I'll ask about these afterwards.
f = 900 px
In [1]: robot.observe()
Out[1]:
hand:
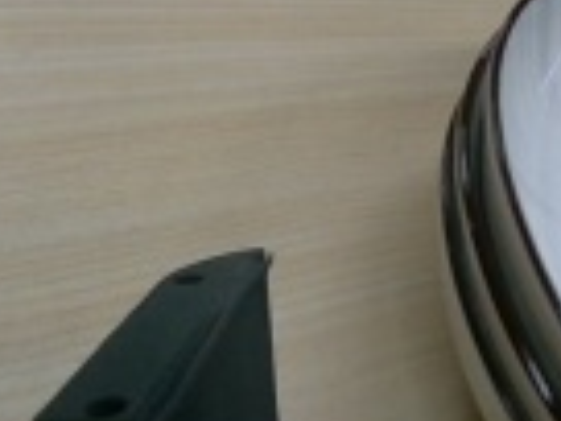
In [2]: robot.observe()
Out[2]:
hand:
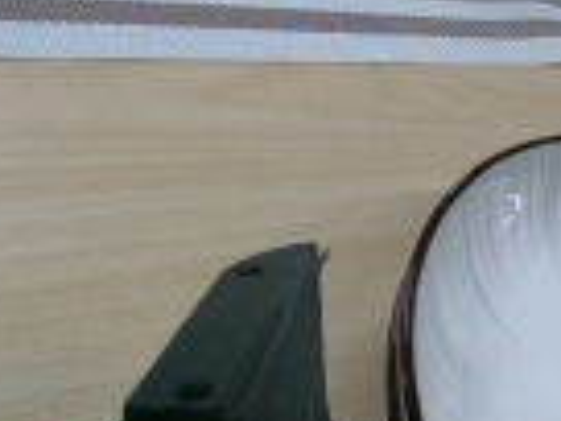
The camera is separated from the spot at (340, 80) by 26.3 cm.
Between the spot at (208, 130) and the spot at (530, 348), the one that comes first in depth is the spot at (530, 348).
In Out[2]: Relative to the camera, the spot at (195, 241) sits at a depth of 20.3 cm.
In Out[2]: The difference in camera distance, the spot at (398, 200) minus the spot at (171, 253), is 3.5 cm.
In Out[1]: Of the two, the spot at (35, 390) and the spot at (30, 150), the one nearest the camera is the spot at (35, 390).
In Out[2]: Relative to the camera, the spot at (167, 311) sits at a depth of 18.8 cm.
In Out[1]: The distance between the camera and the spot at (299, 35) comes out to 22.1 cm.
